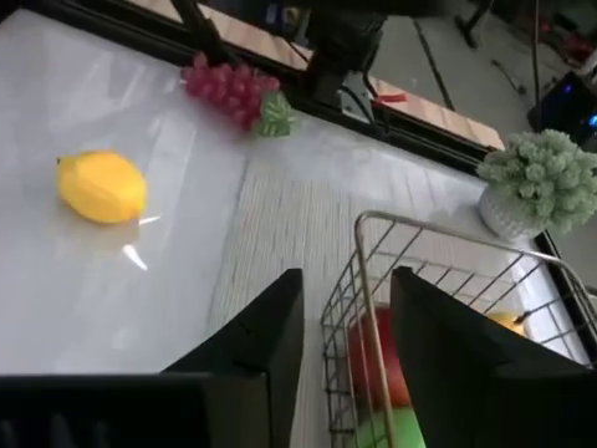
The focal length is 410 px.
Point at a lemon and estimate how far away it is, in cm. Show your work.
Pixel: (100, 179)
Edge pixels: (101, 151), (101, 222)
Apparent size = 222 - 151 = 71 px
Physical size ~ 5.5 cm
Distance from the camera = focal length * physical size / apparent size = 410 * 5.5 / 71 = 31.8 cm
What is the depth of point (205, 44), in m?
0.464
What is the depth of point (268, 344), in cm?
6.6
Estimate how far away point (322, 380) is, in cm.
32.1
